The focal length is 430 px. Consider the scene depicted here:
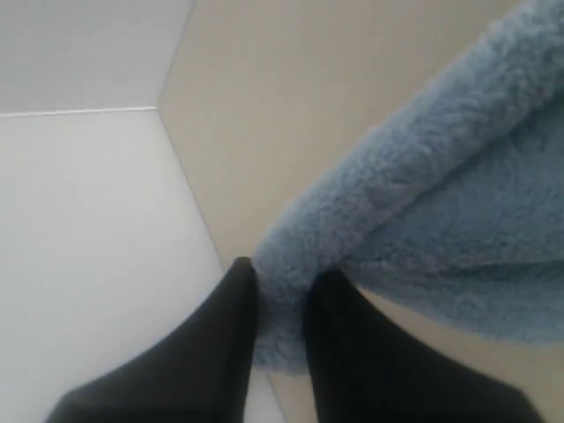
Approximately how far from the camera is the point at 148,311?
19.91 inches

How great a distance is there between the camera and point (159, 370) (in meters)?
0.064

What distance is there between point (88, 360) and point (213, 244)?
0.205 metres

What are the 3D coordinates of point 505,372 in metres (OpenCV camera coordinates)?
(0.145, 0.116, 0.282)

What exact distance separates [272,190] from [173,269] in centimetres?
18.2

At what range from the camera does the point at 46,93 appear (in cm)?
55.6

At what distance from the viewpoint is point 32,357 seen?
43.1 cm

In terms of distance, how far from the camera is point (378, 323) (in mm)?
81

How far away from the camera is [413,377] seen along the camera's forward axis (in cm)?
6.0

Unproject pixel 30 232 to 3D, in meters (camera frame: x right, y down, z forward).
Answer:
(-0.281, 0.045, 0.493)

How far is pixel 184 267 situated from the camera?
55.6 centimetres

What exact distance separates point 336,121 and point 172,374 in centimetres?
32.7

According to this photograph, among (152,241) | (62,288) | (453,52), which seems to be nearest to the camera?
(453,52)

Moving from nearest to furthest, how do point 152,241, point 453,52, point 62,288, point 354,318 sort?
point 354,318 < point 453,52 < point 62,288 < point 152,241

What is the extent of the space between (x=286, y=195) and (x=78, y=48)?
0.311 m

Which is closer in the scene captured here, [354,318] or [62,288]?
[354,318]

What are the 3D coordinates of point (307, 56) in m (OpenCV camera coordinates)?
(0.024, -0.121, 0.389)

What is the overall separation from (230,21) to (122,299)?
0.335 metres

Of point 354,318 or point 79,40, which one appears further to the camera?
point 79,40

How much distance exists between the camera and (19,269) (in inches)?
18.41

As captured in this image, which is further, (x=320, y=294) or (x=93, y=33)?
(x=93, y=33)

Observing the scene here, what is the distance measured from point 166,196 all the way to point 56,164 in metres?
0.140

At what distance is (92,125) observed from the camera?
1.989 feet
